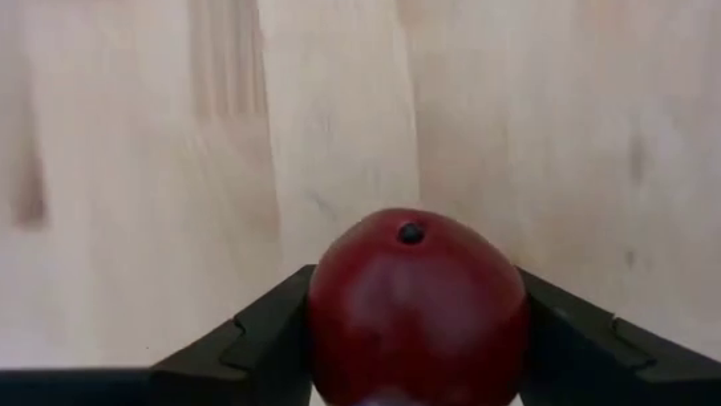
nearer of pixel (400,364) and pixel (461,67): pixel (400,364)
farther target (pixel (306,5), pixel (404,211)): pixel (306,5)
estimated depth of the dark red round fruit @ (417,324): 2.9 in
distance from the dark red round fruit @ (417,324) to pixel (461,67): 3.4 in
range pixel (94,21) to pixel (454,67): 5.2 in
